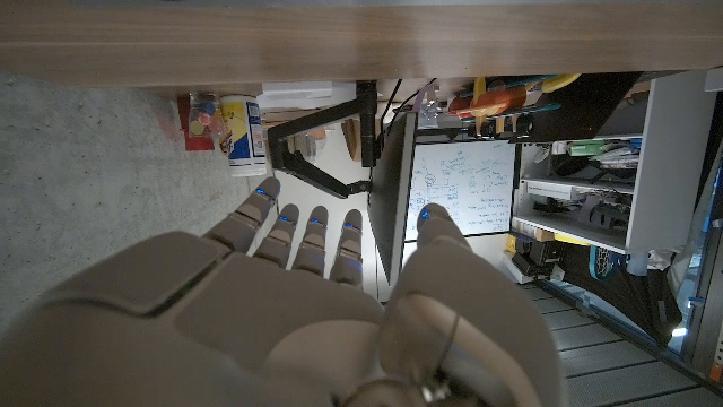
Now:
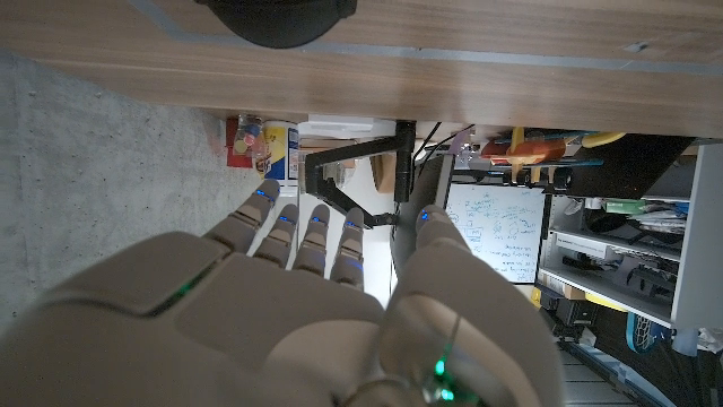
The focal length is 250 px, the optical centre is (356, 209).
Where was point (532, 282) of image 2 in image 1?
[507, 230]
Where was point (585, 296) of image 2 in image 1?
[554, 237]
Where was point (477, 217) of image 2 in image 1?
[452, 175]
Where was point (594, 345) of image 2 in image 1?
[563, 279]
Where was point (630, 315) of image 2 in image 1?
[592, 248]
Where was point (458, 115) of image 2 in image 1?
[416, 70]
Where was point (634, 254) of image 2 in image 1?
[595, 193]
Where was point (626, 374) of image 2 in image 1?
[590, 300]
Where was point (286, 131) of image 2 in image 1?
[244, 106]
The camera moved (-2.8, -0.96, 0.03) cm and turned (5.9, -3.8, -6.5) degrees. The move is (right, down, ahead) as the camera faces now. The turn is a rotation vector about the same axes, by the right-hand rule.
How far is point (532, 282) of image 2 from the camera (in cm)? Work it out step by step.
Match in image 1: (507, 230)
Lens distortion: small
Corrected for the turn = (507, 230) rotated by (-5.9, 3.8, 6.5) degrees = (529, 277)
Disparity in y = 277 - 282 = -5 px, too small to triangulate
Estimated depth: about 223.7 cm
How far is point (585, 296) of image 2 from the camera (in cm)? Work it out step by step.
Match in image 1: (554, 237)
Lens distortion: small
Corrected for the turn = (554, 237) rotated by (-5.9, 3.8, 6.5) degrees = (581, 291)
Disparity in y = 291 - 296 = -5 px, too small to triangulate
Estimated depth: about 197.2 cm
